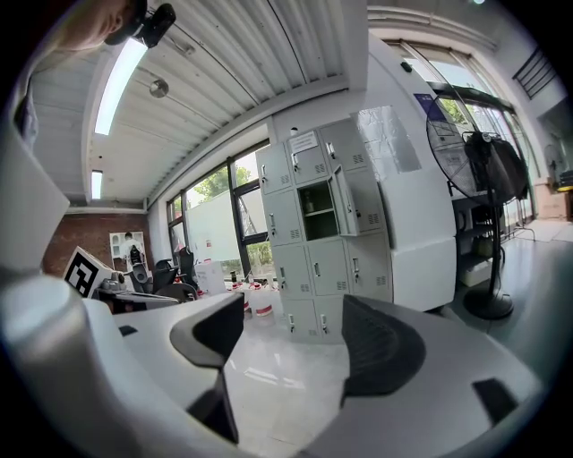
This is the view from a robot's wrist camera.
How far away from the viewer does pixel <223, 135> sit? Tell me briefly.
=> The camera sees pixel <223, 135> at a depth of 1.74 m.
Pixel <207, 190> is further than pixel <243, 118> by how much? Tell me briefly.
=> Pixel <207, 190> is farther from the camera than pixel <243, 118> by 0.94 m.
depth from camera for pixel <405, 235>
Tell me briefly.
=> Pixel <405, 235> has a depth from the camera of 0.71 m.
distance from camera to pixel <250, 122>? Tell me briefly.
=> The distance between the lens and pixel <250, 122> is 1.62 m.
Along the viewing direction, how far away is pixel <229, 161>? Tell me briefly.
=> The distance from the camera to pixel <229, 161> is 2.16 m.
Please report the distance between the lens and pixel <193, 154>. Tell me briefly.
=> The range from the camera to pixel <193, 154> is 2.03 m.
how far between pixel <193, 154> and pixel <207, 190>
Tell me briefly.
=> Pixel <193, 154> and pixel <207, 190> sit about 0.78 m from each other.
